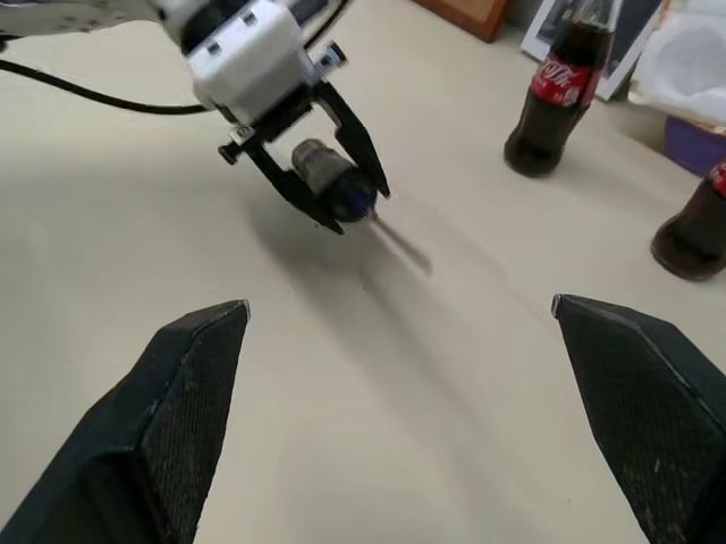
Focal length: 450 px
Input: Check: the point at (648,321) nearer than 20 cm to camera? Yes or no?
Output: yes
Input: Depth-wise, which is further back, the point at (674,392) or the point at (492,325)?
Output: the point at (492,325)
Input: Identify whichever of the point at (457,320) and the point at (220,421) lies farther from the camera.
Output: the point at (457,320)
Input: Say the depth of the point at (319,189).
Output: approximately 30.9 cm
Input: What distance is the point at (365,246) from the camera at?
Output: approximately 37.3 cm
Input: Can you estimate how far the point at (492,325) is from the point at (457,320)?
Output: approximately 2.8 cm
